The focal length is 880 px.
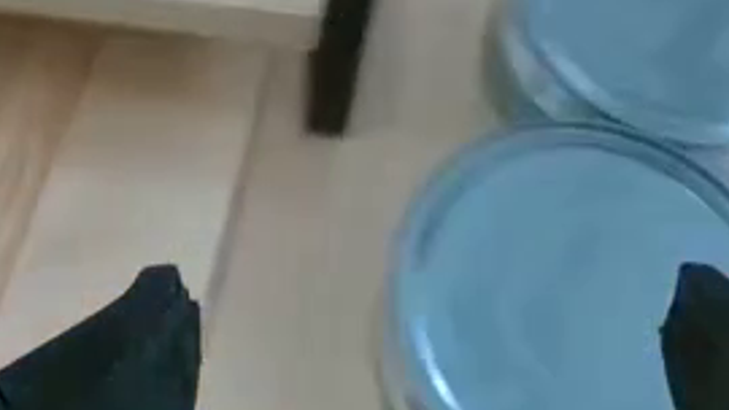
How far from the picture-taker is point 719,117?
0.682 feet

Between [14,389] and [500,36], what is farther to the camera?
[500,36]

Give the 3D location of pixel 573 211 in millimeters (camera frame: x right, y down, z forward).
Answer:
(44, 1, 187)

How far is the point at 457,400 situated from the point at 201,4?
0.313ft

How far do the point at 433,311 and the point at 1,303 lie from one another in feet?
0.323

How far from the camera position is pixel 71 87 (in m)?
0.225

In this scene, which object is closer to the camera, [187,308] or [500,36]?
[187,308]

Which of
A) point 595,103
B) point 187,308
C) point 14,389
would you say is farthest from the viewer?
point 595,103

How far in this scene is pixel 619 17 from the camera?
21.6 cm

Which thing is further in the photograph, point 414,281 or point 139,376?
point 414,281

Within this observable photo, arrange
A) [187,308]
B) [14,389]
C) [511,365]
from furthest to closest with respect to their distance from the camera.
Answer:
1. [511,365]
2. [187,308]
3. [14,389]

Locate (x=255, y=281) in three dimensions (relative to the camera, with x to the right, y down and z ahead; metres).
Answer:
(-0.026, 0.018, 0.208)

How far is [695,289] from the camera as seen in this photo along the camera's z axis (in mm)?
99

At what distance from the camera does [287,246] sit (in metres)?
0.213

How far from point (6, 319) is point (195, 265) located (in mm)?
44

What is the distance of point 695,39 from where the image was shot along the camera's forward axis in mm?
217

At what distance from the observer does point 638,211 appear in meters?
0.189

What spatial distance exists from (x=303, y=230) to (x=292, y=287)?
0.015 metres

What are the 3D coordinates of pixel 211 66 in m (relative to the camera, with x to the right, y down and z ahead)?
(-0.041, -0.038, 0.234)

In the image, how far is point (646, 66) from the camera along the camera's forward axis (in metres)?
0.211

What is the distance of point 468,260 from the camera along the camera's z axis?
0.591 ft

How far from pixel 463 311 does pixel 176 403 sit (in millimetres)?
90
